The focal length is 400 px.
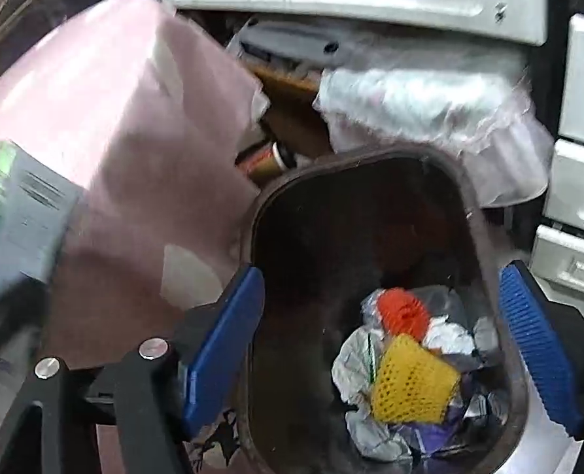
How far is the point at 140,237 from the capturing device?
0.253 meters

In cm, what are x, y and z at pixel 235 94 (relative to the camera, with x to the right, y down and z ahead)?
(-6.7, -15.5, 42.8)

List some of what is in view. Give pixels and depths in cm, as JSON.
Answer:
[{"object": "dark brown bin", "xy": [278, 215], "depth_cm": 40.6}]

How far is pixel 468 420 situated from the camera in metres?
0.402

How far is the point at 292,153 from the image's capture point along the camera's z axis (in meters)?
1.122

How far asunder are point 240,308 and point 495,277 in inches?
8.81

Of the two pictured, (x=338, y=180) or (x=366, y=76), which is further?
(x=366, y=76)

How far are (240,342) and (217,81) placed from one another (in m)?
0.366

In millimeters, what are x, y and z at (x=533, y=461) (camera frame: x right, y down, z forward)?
(402, 441, 561)

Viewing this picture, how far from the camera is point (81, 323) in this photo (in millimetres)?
217

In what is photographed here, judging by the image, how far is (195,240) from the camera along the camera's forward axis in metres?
0.317

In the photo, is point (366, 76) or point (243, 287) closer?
point (243, 287)

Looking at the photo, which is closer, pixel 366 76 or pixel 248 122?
pixel 248 122

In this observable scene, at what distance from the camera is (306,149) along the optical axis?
103.1cm

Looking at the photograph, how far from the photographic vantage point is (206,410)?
7.8 cm

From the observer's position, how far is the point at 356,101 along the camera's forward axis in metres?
0.567

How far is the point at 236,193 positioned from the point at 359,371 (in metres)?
0.259

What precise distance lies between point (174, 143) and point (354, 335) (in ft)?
1.120
